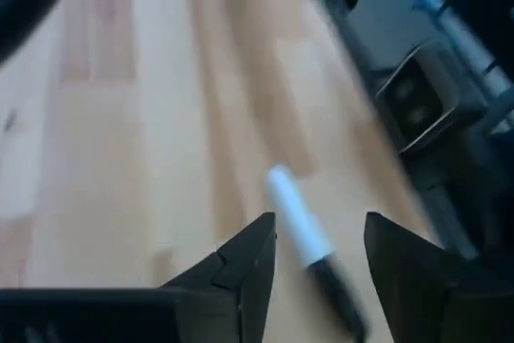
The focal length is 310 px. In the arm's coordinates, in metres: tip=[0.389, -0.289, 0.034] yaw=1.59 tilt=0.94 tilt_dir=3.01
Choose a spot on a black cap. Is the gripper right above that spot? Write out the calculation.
Black cap: pixel (336, 294)
Spot straight below the gripper: (298, 263)
Offset right in the picture: about 0.017 m
Offset up in the picture: about -0.013 m
Picture right, in the arm's axes = (cos(yaw), sin(yaw)) = (cos(1.59), sin(1.59)) = (-0.019, 1.000)
Picture up, in the arm's axes = (-sin(yaw), cos(yaw)) = (-1.000, -0.019)
Move = offset right * picture right + offset up * picture up = 0.017 * (-0.019, 1.000) + (-0.013) * (-1.000, -0.019) = (0.013, 0.017) m
Target = tip + move = (0.389, -0.289) + (0.013, 0.017) = (0.402, -0.272) m
Distance to move = sqrt(0.013^2 + 0.017^2) = 0.021 m
Lined up (within 0.02 m)? 0.021 >= 0.02, so no
